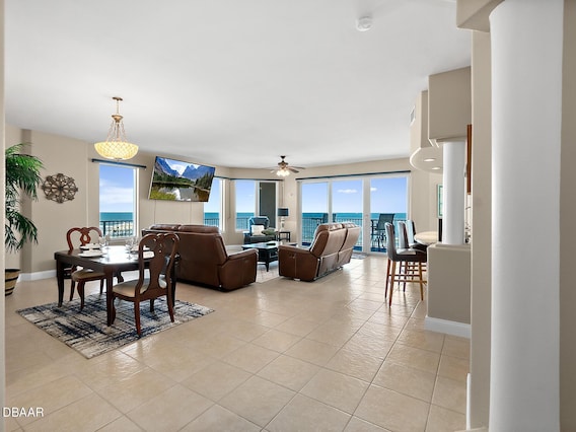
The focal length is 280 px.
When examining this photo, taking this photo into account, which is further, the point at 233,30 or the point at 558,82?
the point at 233,30

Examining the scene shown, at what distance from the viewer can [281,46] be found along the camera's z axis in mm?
2356

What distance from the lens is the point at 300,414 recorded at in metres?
1.64

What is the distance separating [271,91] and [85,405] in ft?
10.6

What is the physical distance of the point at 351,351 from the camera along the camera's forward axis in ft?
7.85

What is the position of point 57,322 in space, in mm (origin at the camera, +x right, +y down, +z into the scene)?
(-2405, 1113, 2910)

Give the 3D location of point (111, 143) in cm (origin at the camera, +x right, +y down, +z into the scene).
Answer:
(-229, -94, 362)

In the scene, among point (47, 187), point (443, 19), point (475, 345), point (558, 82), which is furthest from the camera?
point (47, 187)

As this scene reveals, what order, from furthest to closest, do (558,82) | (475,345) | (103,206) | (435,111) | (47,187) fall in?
(103,206) → (47,187) → (435,111) → (475,345) → (558,82)

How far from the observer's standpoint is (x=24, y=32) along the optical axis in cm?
216

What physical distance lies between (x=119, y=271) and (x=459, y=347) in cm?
325

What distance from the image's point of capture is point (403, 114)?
4.05m

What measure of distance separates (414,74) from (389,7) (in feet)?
3.74

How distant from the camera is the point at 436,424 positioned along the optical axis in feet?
5.15

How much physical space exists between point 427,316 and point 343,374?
1359 mm

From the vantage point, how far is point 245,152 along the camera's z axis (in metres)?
6.72

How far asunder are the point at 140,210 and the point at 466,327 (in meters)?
6.61

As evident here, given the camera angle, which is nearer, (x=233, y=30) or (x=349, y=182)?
(x=233, y=30)

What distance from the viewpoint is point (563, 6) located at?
38.1 inches

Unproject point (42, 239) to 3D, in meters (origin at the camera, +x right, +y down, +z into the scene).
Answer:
(-4.37, 0.42, 4.96)

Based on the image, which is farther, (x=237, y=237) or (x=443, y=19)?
(x=237, y=237)

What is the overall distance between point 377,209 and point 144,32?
684 centimetres

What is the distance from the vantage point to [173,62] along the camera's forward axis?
2609mm
